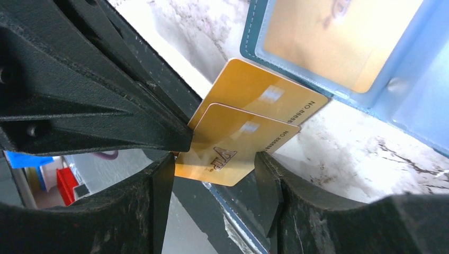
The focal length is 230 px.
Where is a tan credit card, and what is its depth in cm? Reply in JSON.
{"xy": [234, 133], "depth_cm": 12.6}
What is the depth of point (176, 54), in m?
0.18
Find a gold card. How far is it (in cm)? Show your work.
Location: (335, 36)
Opposite edges: (263, 46), (394, 46)
Size in the image = 394 − 263 = 131 px
Physical size ≈ 5.6 cm
Depth = focal length × physical size / size in the image = 230 × 5.6 / 131 = 9.8 cm
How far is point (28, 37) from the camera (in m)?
0.07
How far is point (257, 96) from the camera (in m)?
0.11
